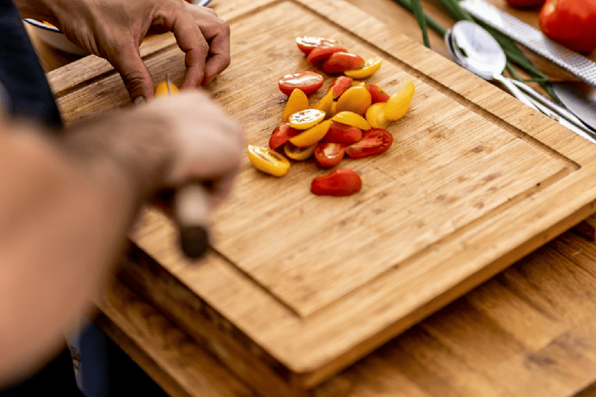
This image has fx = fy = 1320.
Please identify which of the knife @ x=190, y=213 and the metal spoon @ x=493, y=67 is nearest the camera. knife
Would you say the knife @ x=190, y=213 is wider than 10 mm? Yes.
